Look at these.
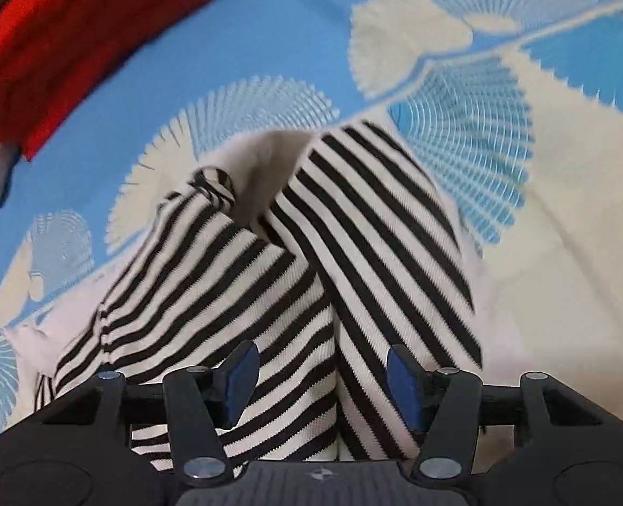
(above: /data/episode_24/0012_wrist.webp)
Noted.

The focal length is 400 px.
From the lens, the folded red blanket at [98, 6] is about 0.48 m away.
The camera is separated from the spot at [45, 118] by 0.60 m.
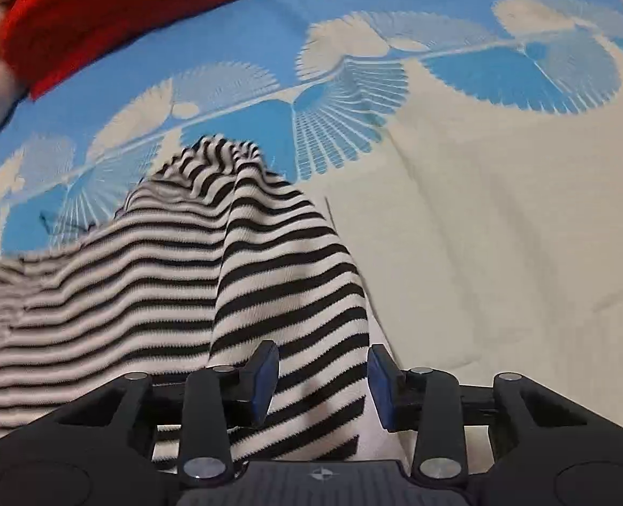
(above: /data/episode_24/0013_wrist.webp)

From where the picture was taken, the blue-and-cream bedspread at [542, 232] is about 0.25 m away.
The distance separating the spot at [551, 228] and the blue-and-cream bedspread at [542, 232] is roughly 0.01 m.
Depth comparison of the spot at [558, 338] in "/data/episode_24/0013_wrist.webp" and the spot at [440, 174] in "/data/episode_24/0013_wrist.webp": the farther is the spot at [440, 174] in "/data/episode_24/0013_wrist.webp".
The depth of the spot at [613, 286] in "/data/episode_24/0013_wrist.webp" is 0.22 m.
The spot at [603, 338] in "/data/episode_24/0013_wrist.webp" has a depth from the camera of 0.20 m.
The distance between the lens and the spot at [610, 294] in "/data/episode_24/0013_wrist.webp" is 0.21 m.
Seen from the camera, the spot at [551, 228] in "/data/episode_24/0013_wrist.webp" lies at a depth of 0.25 m.
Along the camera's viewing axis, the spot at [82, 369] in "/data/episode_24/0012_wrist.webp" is 0.31 m out.
